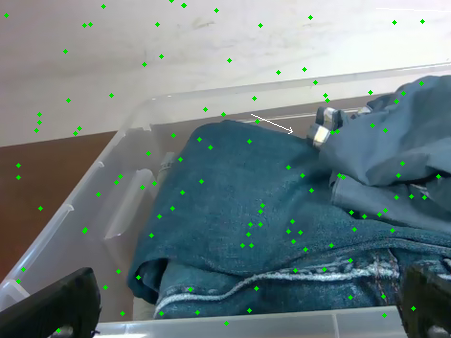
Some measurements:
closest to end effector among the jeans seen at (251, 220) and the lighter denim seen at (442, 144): the jeans
